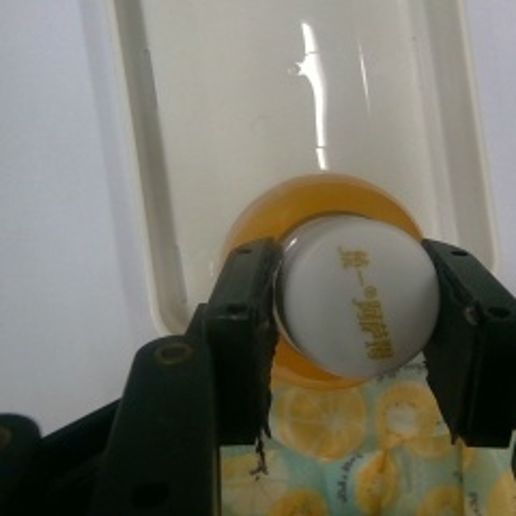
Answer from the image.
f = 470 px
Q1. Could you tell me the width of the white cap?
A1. around 1.3 inches

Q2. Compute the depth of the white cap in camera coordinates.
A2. around 3.6 inches

